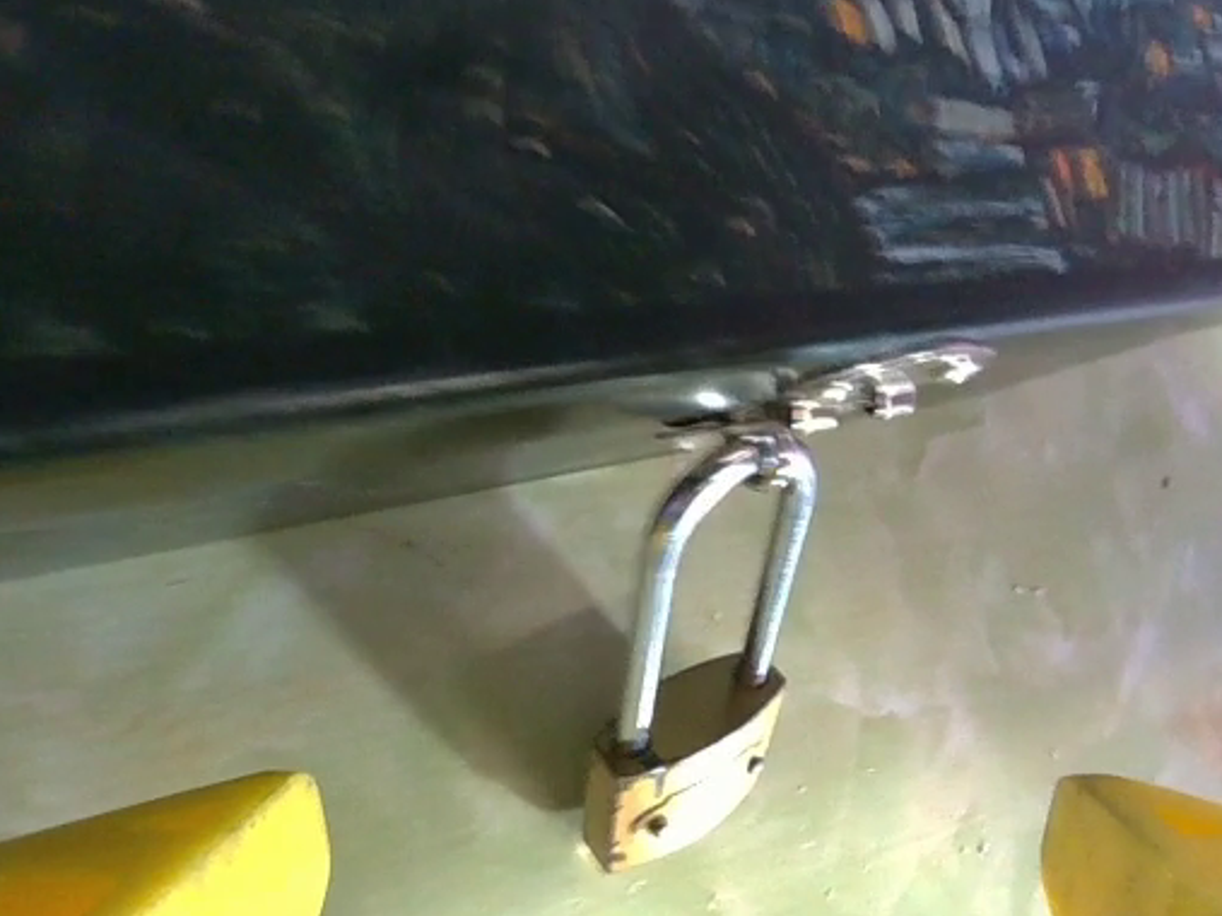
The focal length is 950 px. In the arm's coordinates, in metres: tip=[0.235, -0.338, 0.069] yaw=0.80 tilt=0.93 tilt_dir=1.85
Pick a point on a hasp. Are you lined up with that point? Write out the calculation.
Hasp: at (842, 394)
Spot straight below the gripper: (483, 746)
Gap right in the picture ≈ 0.000 m
Gap up in the picture ≈ 0.032 m
Picture right, in the arm's axes = (cos(yaw), sin(yaw)) = (cos(0.80), sin(0.80)) = (0.697, 0.717)
Picture up, in the arm's axes = (-sin(yaw), cos(yaw)) = (-0.717, 0.697)
Move = gap right × picture right + gap up × picture up = 0.000 × (0.697, 0.717) + 0.032 × (-0.717, 0.697) = (-0.023, 0.022) m
New position = tip + move = (0.235, -0.338) + (-0.023, 0.022) = (0.212, -0.316) m
Distance to move = √((-0.023)² + 0.022²) = 0.032 m
Lined up (within 0.02 m)? 0.032 ≥ 0.02, so no
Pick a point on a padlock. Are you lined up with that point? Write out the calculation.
Padlock: at (685, 758)
Spot straight below the gripper: (483, 746)
Gap right in the picture ≈ 0.018 m
Gap up in the picture ≈ -0.001 m
Picture right, in the arm's axes = (cos(yaw), sin(yaw)) = (cos(0.80), sin(0.80)) = (0.697, 0.717)
Picture up, in the arm's axes = (-sin(yaw), cos(yaw)) = (-0.717, 0.697)
Move = gap right × picture right + gap up × picture up = 0.018 × (0.697, 0.717) + (-0.001) × (-0.717, 0.697) = (0.013, 0.012) m
New position = tip + move = (0.235, -0.338) + (0.013, 0.012) = (0.248, -0.326) m
Distance to move = √(0.013² + 0.012²) = 0.018 m
Lined up (within 0.02 m)? 0.018 < 0.02, so yes
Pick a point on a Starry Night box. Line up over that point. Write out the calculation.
Starry Night box: at (504, 131)
Spot straight below the gripper: (483, 746)
Gap right in the picture ≈ -0.036 m (measured in the arm's xy plane; from this camera angle, the point appears right of the landing spot)
Gap up in the picture ≈ 0.040 m
Picture right, in the arm's axes = (cos(yaw), sin(yaw)) = (cos(0.80), sin(0.80)) = (0.697, 0.717)
Picture up, in the arm's axes = (-sin(yaw), cos(yaw)) = (-0.717, 0.697)
Move = gap right × picture right + gap up × picture up = -0.036 × (0.697, 0.717) + 0.040 × (-0.717, 0.697) = (-0.054, 0.002) m
New position = tip + move = (0.235, -0.338) + (-0.054, 0.002) = (0.181, -0.336) m
Distance to move = √((-0.054)² + 0.002²) = 0.054 m
Already lined up (within 0.02 m)? 0.054 ≥ 0.02, so no
